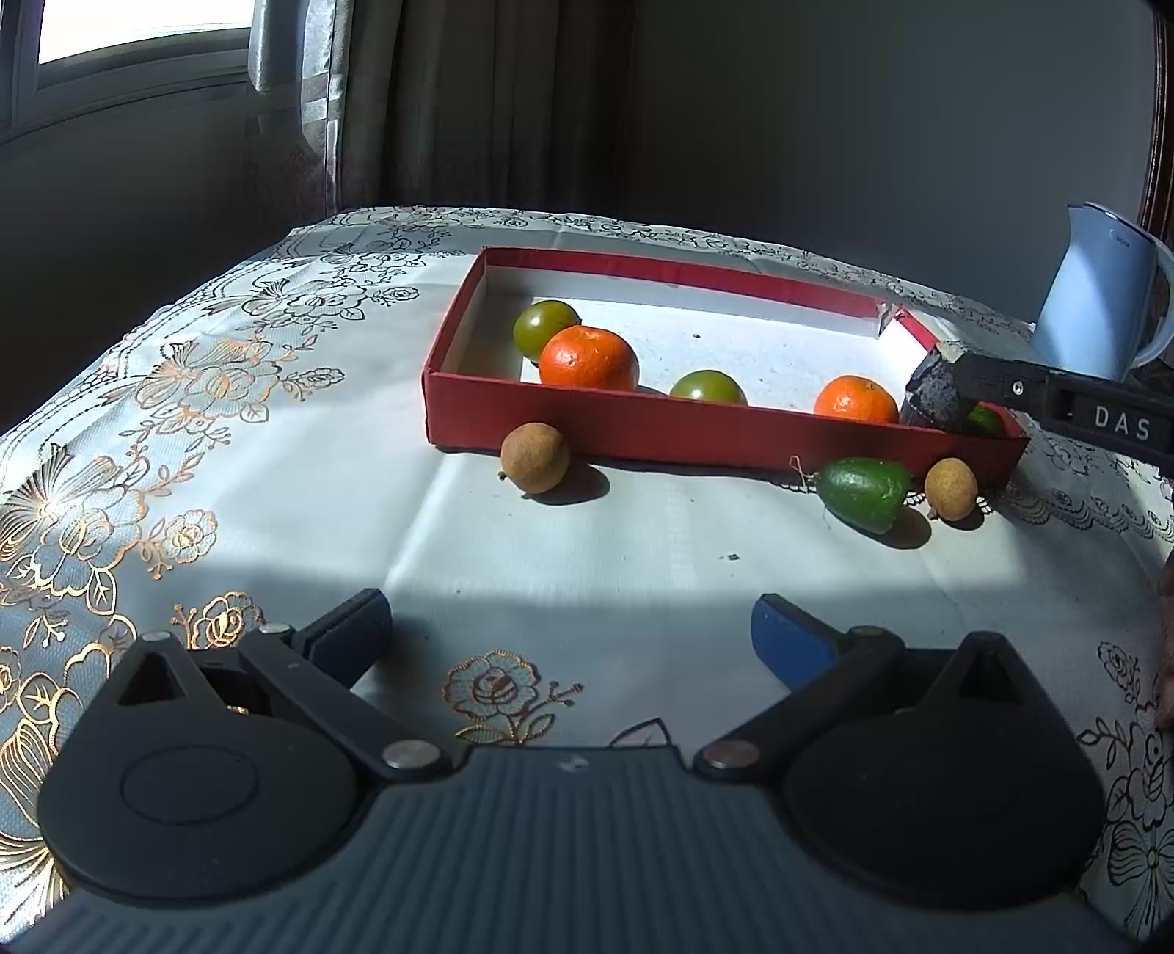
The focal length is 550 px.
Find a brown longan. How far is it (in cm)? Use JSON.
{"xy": [534, 458], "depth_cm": 19.0}
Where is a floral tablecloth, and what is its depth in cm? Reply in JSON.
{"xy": [221, 441], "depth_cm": 20.7}
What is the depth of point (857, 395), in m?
0.227
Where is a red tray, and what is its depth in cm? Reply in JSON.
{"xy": [705, 441], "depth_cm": 21.1}
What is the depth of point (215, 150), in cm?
54.9
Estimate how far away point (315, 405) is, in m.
0.236
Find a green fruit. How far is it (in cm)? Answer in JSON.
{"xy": [863, 492], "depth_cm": 19.3}
